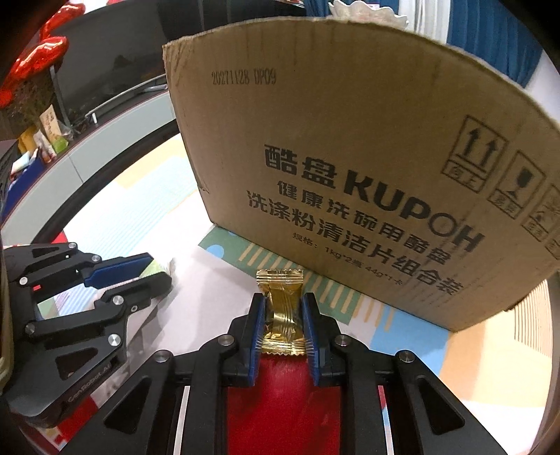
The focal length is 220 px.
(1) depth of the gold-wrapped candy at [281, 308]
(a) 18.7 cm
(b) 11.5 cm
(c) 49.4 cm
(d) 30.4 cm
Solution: (b)
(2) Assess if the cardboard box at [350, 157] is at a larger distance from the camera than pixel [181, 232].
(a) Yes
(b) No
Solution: (b)
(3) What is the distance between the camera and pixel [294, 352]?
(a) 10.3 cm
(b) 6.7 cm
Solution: (a)
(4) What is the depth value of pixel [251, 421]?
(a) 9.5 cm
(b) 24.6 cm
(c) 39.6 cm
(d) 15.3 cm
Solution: (a)
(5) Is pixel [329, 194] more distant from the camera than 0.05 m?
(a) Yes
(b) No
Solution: (a)
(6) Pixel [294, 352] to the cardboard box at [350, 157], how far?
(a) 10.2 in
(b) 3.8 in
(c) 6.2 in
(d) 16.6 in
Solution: (b)
